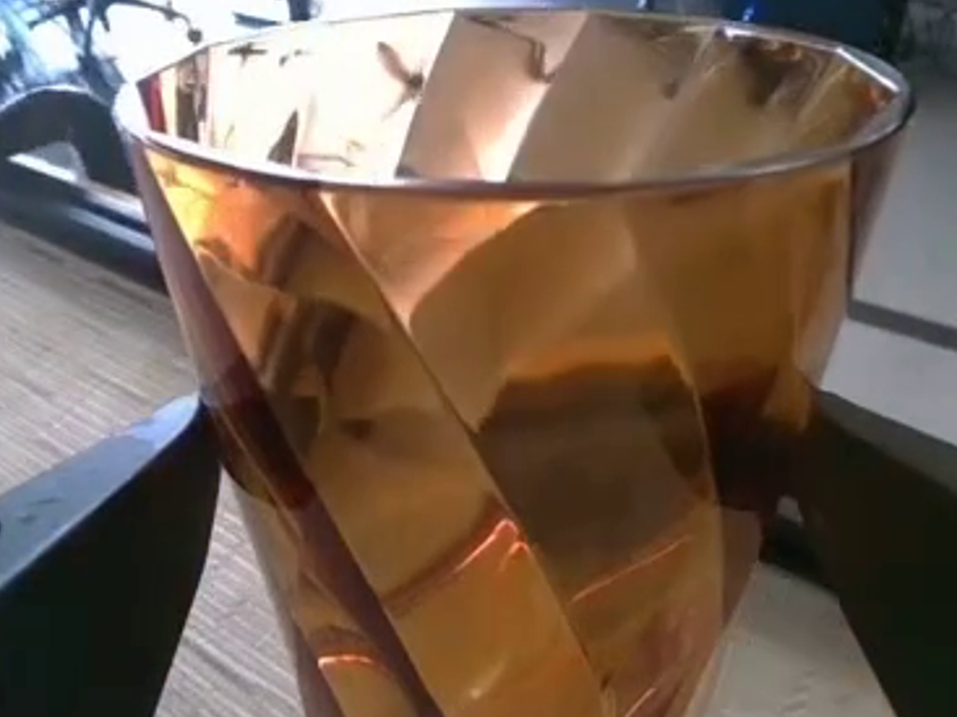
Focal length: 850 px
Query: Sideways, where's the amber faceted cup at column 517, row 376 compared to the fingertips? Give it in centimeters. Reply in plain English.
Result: It's 0.3 centimetres to the left.
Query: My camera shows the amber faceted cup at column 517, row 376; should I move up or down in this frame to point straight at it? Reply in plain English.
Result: It's up.
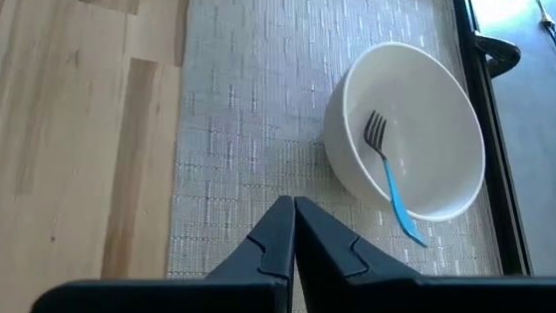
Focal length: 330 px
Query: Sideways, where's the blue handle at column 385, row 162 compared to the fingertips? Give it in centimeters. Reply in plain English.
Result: It's 9.1 centimetres to the right.
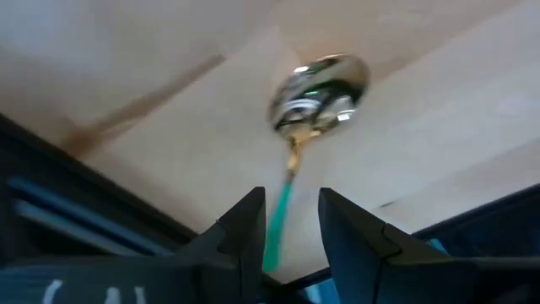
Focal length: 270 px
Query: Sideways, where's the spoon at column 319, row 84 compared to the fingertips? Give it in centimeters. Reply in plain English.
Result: It's 1.4 centimetres to the right.
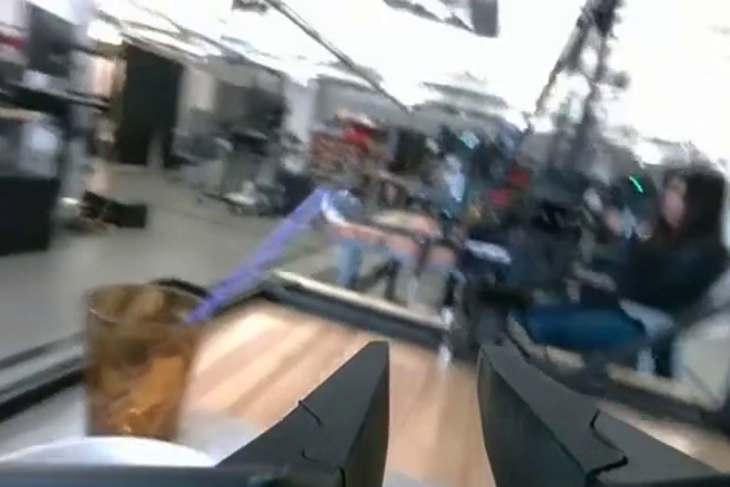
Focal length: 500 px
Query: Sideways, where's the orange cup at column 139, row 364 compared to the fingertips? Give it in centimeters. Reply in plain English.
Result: It's 19.8 centimetres to the left.
